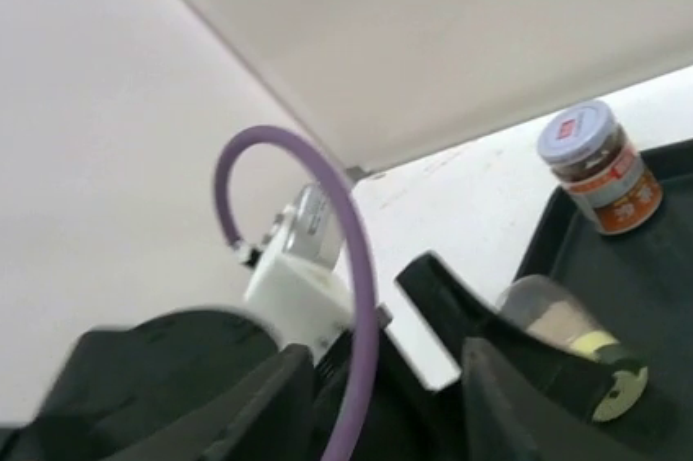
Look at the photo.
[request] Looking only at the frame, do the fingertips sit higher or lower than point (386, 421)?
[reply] Higher
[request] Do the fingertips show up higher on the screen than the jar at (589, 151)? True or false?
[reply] False
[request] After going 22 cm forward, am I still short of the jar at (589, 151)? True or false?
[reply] True
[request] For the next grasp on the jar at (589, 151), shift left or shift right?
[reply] Right
